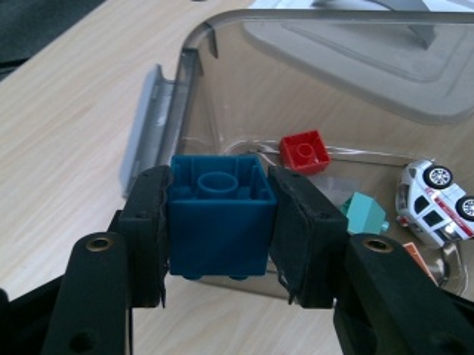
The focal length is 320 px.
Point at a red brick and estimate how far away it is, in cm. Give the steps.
Pixel: (305, 151)
Opposite edges: (282, 159), (324, 149)
Size in the image = sqrt((324 - 282)**2 + (159 - 149)**2) = 43 px
True size ~ 3.5 cm
Distance = focal length * true size / size in the image = 320 * 3.5 / 43 = 26.0 cm
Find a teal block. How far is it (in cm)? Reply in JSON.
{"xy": [365, 213], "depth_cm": 23.4}
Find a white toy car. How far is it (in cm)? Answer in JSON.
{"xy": [443, 201], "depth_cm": 22.3}
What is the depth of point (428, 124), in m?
0.293
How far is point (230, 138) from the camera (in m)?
0.310
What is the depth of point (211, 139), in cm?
26.0
